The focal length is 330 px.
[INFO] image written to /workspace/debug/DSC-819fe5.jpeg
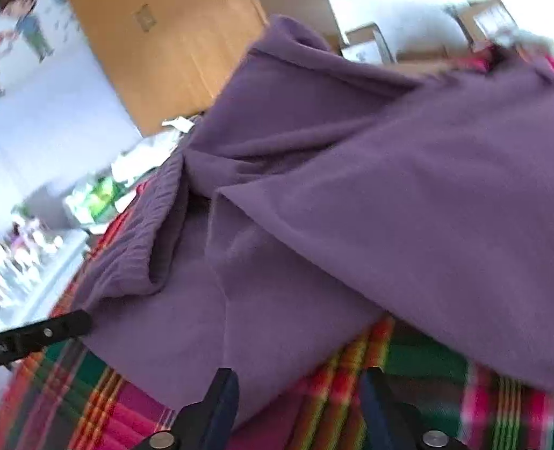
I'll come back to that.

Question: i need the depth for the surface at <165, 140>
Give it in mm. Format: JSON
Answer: {"result_mm": 868}

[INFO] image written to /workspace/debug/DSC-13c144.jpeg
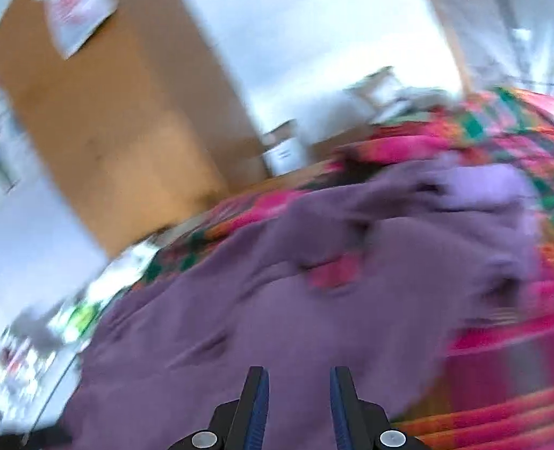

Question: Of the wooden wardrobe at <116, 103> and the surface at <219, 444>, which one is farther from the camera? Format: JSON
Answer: {"result": "wooden wardrobe at <116, 103>"}

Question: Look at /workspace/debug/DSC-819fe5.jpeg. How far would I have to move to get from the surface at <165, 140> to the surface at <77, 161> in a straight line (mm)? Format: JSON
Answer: {"result_mm": 635}

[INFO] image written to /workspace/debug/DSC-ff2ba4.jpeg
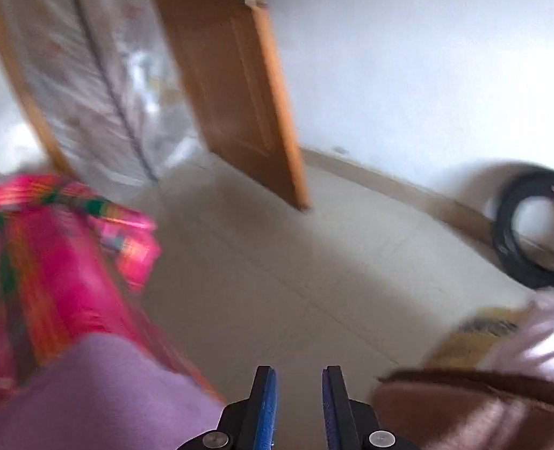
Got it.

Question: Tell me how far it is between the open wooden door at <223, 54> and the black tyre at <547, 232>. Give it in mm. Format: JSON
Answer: {"result_mm": 1302}

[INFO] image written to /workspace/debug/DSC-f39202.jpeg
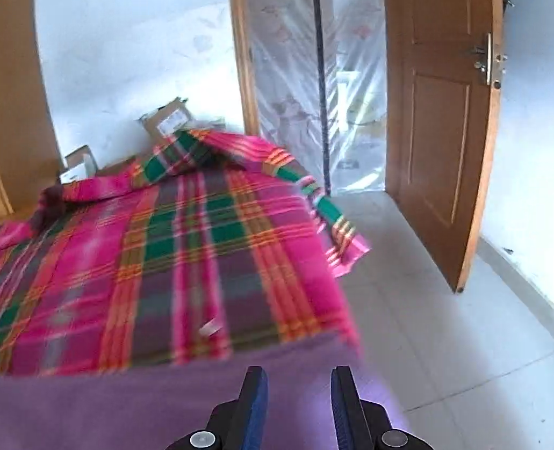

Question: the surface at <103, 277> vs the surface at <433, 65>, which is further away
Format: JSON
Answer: {"result": "surface at <433, 65>"}

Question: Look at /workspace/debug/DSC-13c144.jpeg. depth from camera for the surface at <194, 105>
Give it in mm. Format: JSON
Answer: {"result_mm": 1182}

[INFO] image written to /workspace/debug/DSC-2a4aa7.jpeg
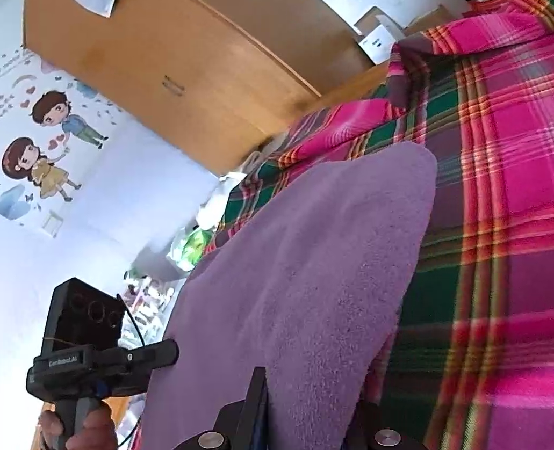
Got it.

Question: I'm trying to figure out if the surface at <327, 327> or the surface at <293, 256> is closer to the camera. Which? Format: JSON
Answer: {"result": "surface at <327, 327>"}

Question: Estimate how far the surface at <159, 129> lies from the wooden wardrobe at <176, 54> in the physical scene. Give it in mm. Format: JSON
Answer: {"result_mm": 518}

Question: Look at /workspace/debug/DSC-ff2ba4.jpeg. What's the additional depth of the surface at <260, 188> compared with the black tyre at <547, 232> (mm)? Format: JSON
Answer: {"result_mm": 795}

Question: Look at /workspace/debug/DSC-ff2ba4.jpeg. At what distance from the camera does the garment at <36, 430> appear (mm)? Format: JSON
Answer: {"result_mm": 133}

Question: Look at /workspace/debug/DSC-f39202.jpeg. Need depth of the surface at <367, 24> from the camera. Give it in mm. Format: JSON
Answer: {"result_mm": 1621}

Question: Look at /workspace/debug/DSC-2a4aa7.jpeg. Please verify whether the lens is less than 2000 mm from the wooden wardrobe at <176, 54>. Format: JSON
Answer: {"result": true}

